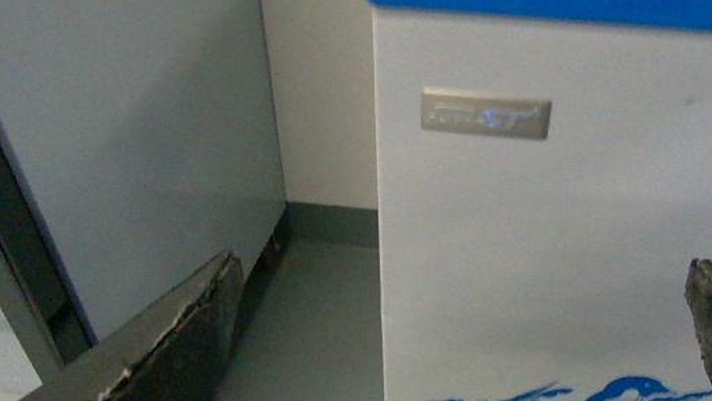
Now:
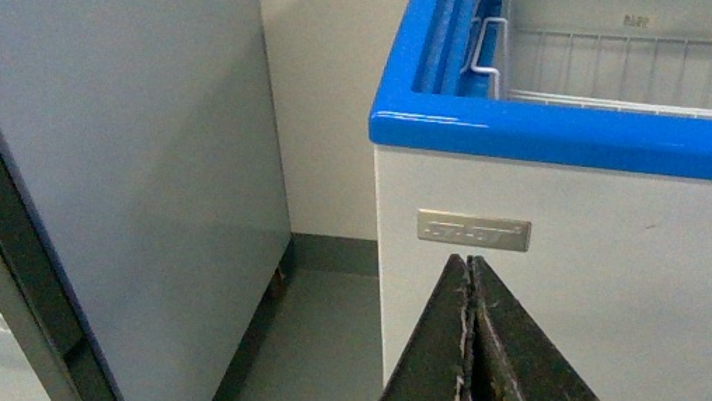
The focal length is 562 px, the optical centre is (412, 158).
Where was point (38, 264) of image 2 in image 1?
[19, 223]
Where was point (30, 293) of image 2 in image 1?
[11, 254]
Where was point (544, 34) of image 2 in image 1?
hidden
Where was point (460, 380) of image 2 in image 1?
on the gripper
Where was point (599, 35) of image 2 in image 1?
hidden
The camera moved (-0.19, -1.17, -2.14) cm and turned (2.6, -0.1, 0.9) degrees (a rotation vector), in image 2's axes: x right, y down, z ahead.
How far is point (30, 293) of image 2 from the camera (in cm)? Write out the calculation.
Same point in image 1: (11, 254)
Lens distortion: small
Corrected for the turn = (11, 254) rotated by (-2.6, 0.1, -0.9) degrees = (11, 287)
Shift in x = 11 − 30 = -19 px
Pixels from centre = 11 − 412 = -401 px
Depth = (focal length × move right − pixels from centre × move ahead) ÷ shift = (562 × (-0.19) − (-401) × (-2.14)) ÷ (-19) = (-106.78 − 858.14) ÷ (-19) = -964.92 ÷ (-19) = 50.8 cm
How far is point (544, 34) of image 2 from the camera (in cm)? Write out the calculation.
Same point in image 1: hidden, so can't triangulate
Depth by eye ≈ 80.6 cm
